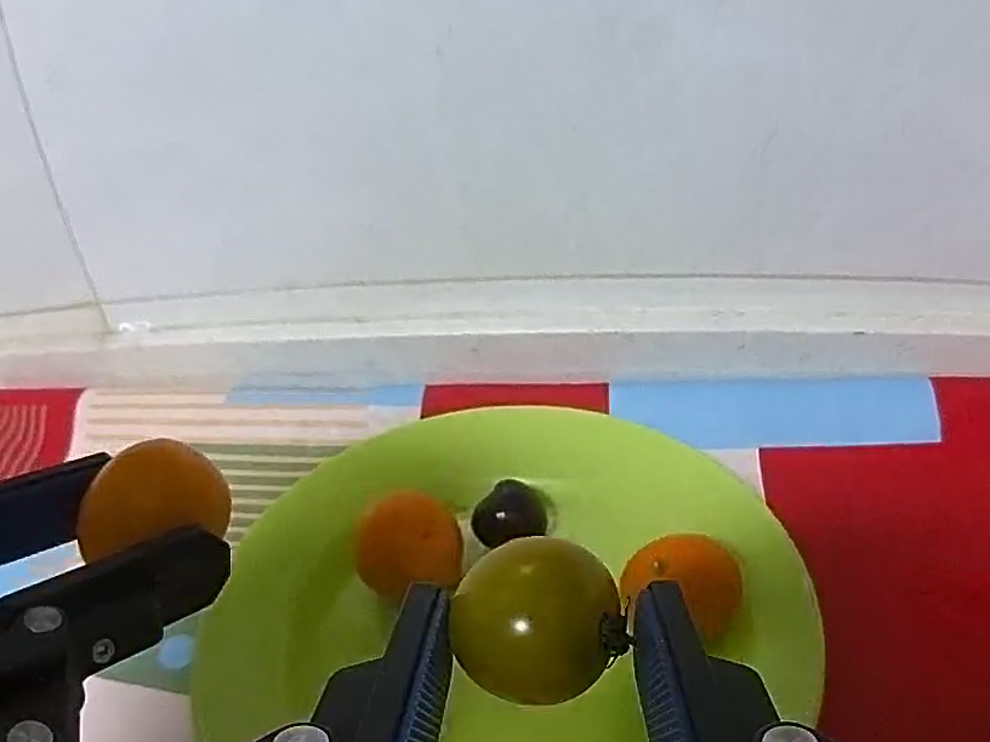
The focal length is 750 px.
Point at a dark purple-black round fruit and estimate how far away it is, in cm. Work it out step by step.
Location: (507, 512)
Edges: (471, 521), (544, 502)
Apparent size = √((544 - 471)² + (521 - 502)²) = 75 px
Physical size ≈ 2.8 cm
Depth = focal length × physical size / apparent size = 750 × 2.8 / 75 = 28.0 cm
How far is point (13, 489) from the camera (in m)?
0.134
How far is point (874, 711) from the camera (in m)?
0.225
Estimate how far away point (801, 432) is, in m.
0.322
